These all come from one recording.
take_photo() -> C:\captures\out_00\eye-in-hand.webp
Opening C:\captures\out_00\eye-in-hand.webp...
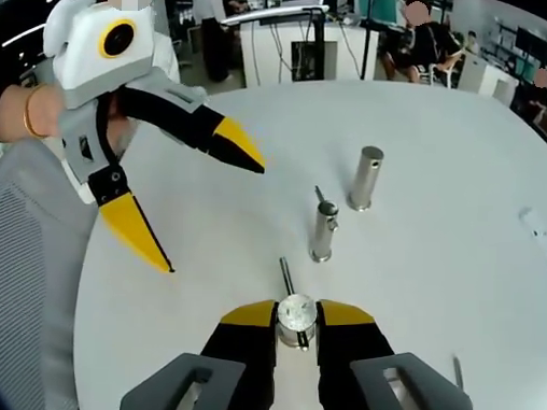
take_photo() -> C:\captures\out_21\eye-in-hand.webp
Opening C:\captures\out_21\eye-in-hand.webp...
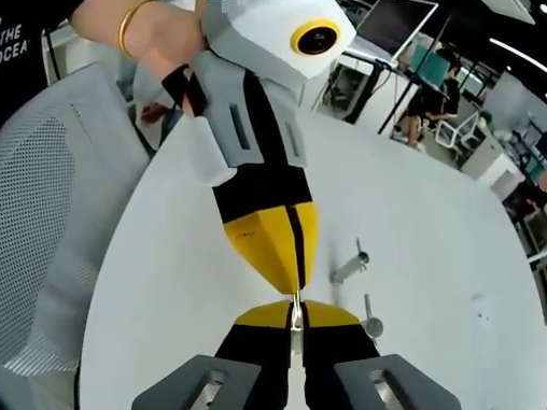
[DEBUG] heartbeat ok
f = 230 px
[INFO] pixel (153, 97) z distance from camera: 630 millimeters.
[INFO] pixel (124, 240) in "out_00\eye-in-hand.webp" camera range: 96 millimeters.
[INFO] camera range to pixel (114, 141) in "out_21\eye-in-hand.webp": 243 millimeters.
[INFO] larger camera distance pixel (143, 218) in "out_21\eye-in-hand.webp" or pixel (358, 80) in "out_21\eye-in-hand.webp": Pixel (358, 80) in "out_21\eye-in-hand.webp".
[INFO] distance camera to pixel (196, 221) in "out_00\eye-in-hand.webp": 224 millimeters.
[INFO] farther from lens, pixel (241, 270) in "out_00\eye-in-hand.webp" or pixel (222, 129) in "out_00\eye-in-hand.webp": Pixel (241, 270) in "out_00\eye-in-hand.webp".
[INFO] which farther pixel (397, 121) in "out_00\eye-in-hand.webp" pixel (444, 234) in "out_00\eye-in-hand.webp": Pixel (397, 121) in "out_00\eye-in-hand.webp".
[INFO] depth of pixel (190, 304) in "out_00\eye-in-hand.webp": 168 millimeters.
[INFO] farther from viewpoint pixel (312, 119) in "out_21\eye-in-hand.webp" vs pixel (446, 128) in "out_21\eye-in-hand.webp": Pixel (446, 128) in "out_21\eye-in-hand.webp".
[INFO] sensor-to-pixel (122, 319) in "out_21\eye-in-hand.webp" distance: 166 millimeters.
